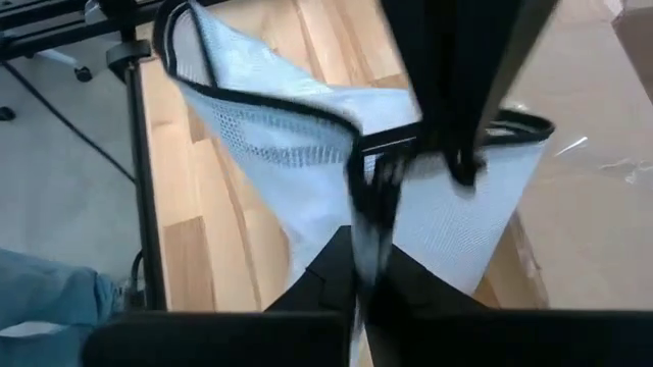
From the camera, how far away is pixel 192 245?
0.35 meters

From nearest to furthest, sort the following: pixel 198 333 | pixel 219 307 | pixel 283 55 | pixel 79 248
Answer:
pixel 198 333
pixel 219 307
pixel 283 55
pixel 79 248

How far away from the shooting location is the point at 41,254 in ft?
4.13

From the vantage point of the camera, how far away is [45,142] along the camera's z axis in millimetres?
1426

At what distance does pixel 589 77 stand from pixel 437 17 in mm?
273

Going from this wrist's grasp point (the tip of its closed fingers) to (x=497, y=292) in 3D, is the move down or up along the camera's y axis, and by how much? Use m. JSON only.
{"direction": "down", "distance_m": 0.085}

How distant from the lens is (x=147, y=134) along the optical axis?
402mm

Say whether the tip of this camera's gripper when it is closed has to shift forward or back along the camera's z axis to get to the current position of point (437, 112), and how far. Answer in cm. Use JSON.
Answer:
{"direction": "back", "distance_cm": 3.7}

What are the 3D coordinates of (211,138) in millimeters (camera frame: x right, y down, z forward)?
(-135, -56, 392)

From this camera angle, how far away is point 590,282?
20.4cm

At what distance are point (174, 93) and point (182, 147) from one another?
0.258 feet

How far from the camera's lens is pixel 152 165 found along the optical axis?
387mm

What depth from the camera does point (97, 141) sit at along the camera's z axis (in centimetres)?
140.0

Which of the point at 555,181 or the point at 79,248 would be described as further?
the point at 79,248

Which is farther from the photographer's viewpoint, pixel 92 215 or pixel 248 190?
pixel 92 215

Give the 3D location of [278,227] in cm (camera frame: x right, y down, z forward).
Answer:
(-5.0, 4.6, 35.3)

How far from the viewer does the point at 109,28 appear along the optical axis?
44.4 cm

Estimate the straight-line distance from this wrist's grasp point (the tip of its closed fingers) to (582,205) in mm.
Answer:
198

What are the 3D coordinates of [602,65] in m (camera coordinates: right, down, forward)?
(0.219, -0.094, 0.258)

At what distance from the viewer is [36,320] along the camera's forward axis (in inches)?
35.17

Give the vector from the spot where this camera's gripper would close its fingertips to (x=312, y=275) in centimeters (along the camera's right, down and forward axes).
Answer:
(-1.3, 0.1, -3.9)

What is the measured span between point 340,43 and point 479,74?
39.4 centimetres

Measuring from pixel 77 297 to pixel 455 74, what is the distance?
4.083ft

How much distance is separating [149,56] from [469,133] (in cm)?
47.9

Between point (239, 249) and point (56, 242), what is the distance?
4.379 feet

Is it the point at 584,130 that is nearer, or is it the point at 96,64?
the point at 584,130

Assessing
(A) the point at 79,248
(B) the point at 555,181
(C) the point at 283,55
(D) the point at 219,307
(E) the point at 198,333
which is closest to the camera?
(E) the point at 198,333
